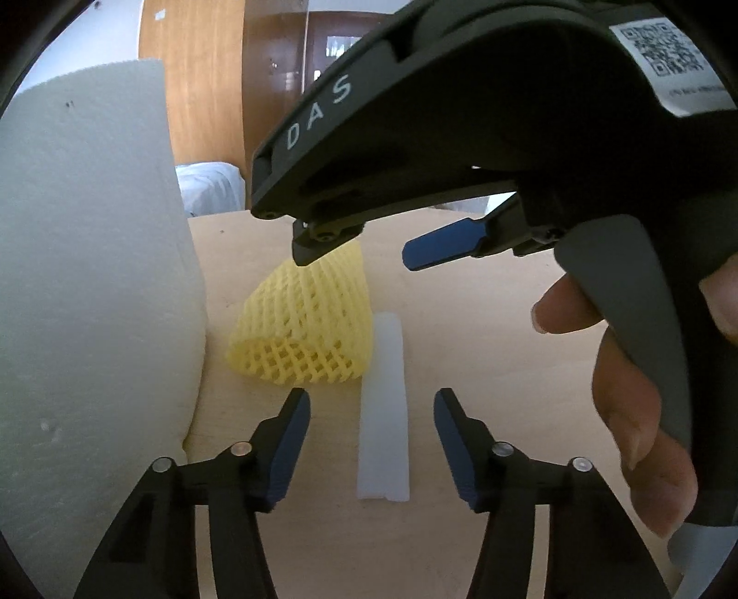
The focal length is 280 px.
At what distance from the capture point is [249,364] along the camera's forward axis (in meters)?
0.151

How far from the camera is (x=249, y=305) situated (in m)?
0.151

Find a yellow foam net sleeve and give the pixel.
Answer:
(305, 332)

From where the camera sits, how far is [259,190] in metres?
0.069

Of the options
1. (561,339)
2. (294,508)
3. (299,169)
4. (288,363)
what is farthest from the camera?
(561,339)

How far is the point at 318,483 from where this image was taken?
11.8 cm

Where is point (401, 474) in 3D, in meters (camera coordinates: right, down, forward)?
(0.015, 0.075, 0.124)

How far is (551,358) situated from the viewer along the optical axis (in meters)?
0.181

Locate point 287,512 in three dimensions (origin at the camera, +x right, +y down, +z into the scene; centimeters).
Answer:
(-3.8, 8.9, 10.6)

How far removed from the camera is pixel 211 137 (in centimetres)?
98.5

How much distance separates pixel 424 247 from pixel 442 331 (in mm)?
65

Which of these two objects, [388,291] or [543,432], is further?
[388,291]

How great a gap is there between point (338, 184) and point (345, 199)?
0.017m

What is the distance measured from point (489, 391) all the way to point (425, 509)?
82 mm

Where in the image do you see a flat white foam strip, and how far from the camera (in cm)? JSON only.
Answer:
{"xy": [385, 415], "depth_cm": 14.6}

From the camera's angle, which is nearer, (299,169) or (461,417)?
(299,169)

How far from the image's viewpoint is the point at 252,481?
6.5 cm

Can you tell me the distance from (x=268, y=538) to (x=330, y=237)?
13.4 centimetres

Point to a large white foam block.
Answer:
(92,277)

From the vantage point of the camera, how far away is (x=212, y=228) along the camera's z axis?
26.5 centimetres
